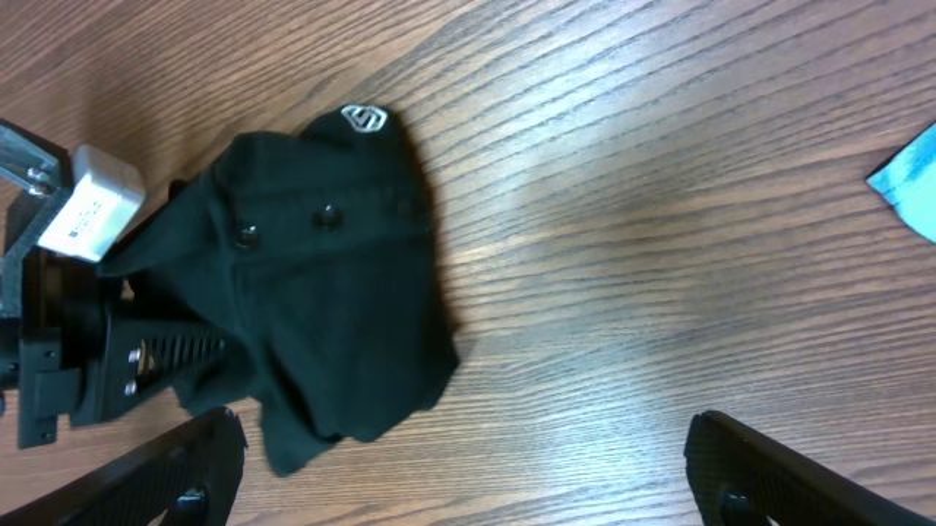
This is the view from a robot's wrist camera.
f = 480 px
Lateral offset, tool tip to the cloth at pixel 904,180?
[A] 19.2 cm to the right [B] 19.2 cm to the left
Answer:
A
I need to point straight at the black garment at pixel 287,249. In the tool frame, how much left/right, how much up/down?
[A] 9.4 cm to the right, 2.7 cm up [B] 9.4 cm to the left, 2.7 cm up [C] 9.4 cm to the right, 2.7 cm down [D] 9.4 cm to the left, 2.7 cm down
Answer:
D
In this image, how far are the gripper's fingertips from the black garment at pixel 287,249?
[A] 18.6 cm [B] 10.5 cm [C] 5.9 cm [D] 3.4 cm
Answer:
A
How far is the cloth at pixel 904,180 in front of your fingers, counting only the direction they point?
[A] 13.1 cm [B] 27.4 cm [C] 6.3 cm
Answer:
A
